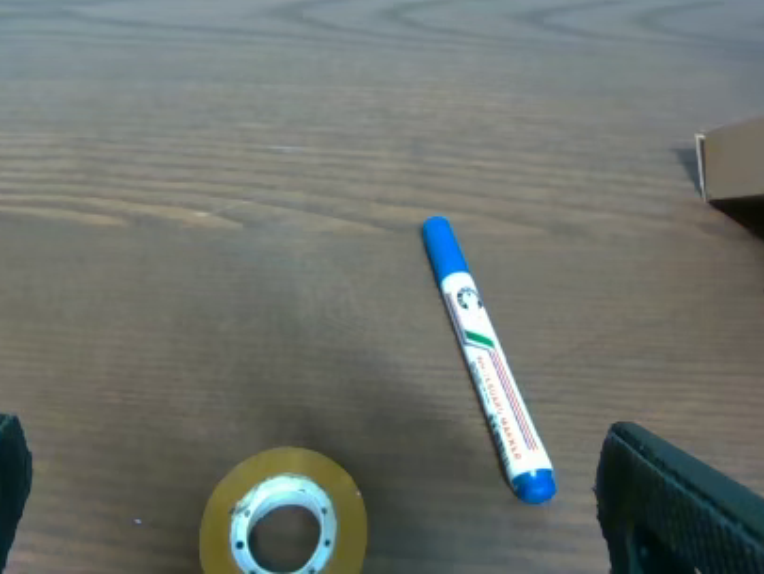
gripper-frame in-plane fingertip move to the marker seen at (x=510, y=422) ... 77 mm right; 92 mm down.
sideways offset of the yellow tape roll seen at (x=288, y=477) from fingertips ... 6 mm left.
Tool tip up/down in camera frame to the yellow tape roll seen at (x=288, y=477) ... Down.
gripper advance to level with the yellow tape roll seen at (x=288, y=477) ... 83 mm.
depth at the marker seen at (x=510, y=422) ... 230 mm.
